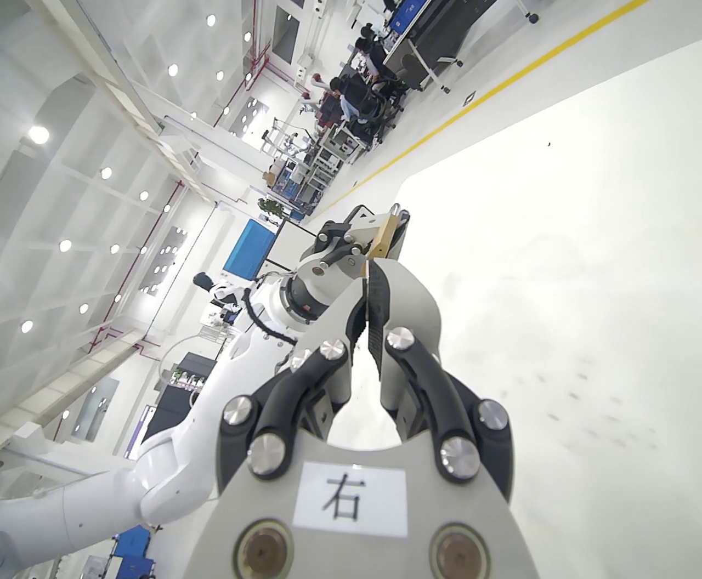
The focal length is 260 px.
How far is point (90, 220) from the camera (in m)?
3.810
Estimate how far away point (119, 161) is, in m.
3.835
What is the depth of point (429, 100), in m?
3.103
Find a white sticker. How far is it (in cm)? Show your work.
Location: (359, 499)
Edges: (297, 493), (406, 504)
Apparent size = √((406 - 297)² + (504 - 493)²) = 110 px
Actual size ≈ 2.5 cm
Depth = focal length × actual size / apparent size = 260 × 2.5 / 110 = 5.9 cm
